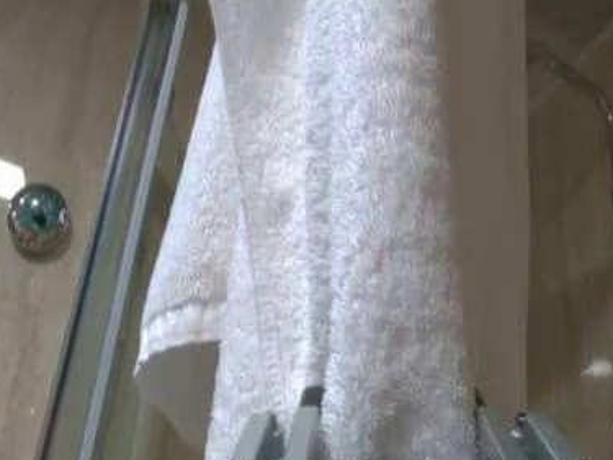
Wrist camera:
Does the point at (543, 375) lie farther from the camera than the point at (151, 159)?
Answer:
yes
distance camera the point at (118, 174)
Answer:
0.573 m
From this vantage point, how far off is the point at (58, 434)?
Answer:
0.476 m
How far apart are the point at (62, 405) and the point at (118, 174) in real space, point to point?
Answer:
0.181 m
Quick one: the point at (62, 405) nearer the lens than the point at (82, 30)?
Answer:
yes
